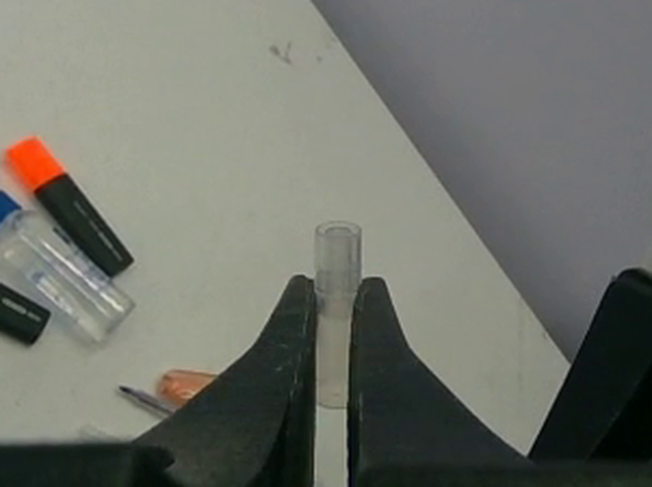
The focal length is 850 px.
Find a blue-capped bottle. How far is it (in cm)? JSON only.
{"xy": [55, 269], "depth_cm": 49.4}
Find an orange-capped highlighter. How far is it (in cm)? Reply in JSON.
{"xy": [31, 161], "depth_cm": 53.8}
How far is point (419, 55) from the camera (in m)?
0.883
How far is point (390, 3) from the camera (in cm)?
89.1
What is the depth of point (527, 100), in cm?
82.5
